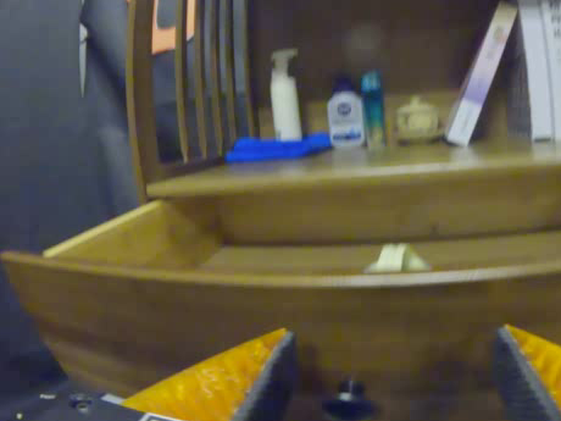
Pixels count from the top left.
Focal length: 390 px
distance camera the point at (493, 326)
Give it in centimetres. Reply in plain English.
The camera is separated from the point at (493, 326) by 13.6cm.

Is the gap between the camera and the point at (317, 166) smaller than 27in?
yes

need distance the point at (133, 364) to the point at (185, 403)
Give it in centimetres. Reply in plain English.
Measured in 3D, the distance from the point at (133, 364) to the point at (185, 403) is 14.7cm.

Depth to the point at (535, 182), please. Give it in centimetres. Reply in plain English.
Along the camera's viewing axis, the point at (535, 182) is 37.2cm out.

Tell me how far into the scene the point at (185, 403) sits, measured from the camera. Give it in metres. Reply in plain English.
Seen from the camera, the point at (185, 403) lies at a depth of 0.100m.

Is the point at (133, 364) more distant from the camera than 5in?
yes

